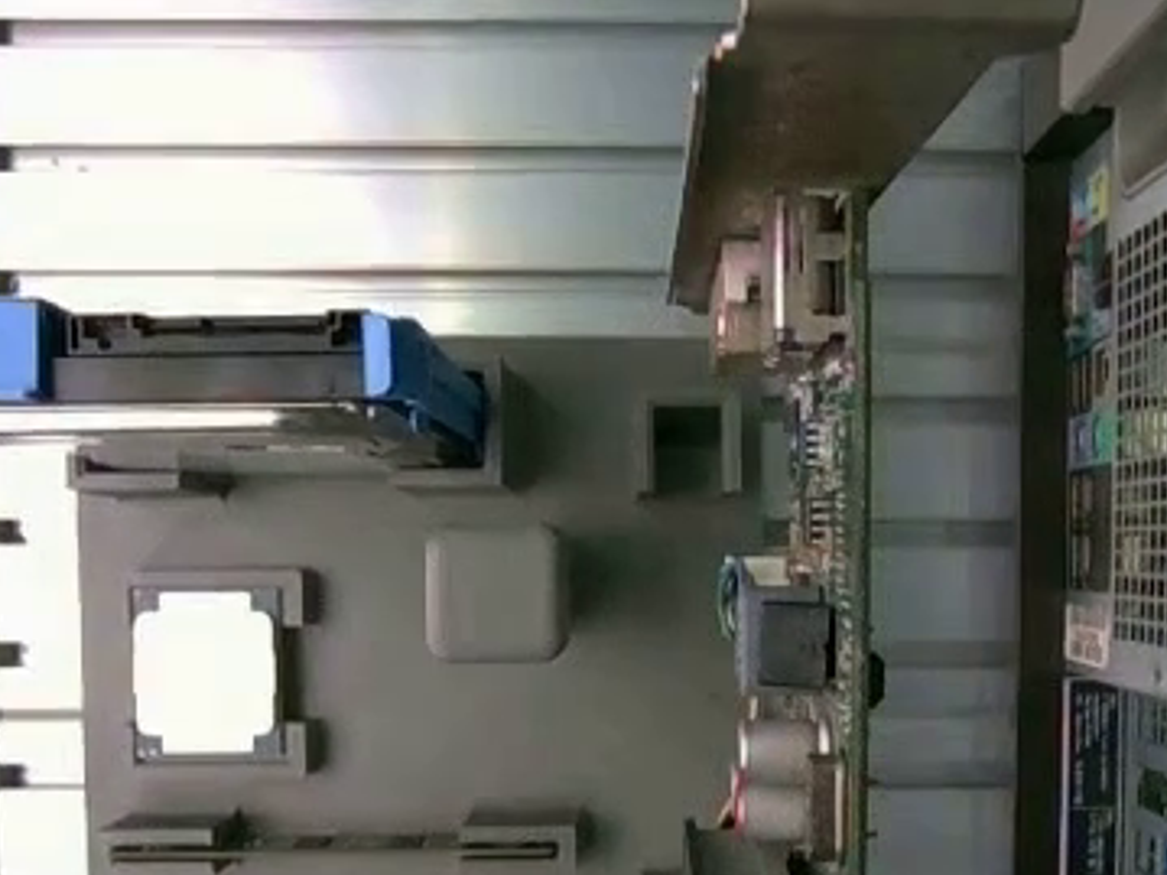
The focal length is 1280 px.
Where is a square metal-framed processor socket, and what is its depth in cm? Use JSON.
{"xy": [209, 635], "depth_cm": 39.3}
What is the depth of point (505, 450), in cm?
37.2
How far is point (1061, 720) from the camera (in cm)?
40.1
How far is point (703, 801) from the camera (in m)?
0.41
